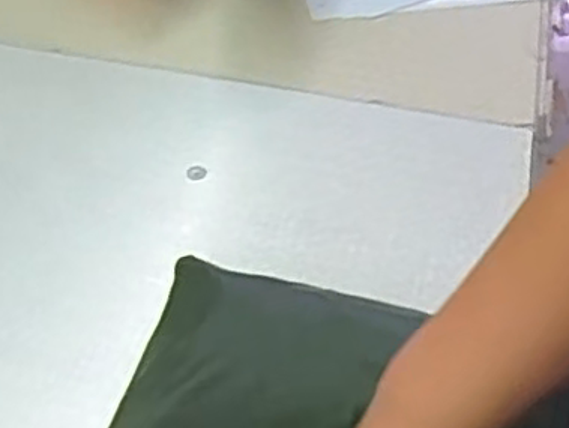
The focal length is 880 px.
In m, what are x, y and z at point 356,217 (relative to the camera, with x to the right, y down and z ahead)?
(0.052, 0.001, 0.649)

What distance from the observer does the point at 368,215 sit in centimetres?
64.9

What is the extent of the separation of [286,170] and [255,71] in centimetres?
13.1

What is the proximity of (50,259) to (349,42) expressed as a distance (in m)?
0.359

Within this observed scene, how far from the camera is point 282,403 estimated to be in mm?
467

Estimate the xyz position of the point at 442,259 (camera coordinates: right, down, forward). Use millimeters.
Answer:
(109, 30, 619)

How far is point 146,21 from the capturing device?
0.815 m

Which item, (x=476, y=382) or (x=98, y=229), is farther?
(x=98, y=229)

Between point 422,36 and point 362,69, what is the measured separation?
0.079m

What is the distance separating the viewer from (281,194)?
26.05 inches

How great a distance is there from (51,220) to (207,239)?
116 millimetres

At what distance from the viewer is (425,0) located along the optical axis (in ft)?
2.854

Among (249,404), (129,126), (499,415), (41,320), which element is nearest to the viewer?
(499,415)

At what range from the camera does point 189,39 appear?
79.7cm

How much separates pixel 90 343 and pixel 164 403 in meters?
0.128

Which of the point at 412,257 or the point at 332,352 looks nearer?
the point at 332,352

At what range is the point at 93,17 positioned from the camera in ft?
2.769

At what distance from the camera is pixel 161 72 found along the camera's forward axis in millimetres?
758

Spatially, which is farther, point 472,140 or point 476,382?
point 472,140

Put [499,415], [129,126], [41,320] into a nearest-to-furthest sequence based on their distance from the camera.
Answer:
[499,415] → [41,320] → [129,126]

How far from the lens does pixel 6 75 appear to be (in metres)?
0.741

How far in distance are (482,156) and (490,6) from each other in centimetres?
22.9

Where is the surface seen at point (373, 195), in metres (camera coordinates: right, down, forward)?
(0.066, -0.014, 0.664)
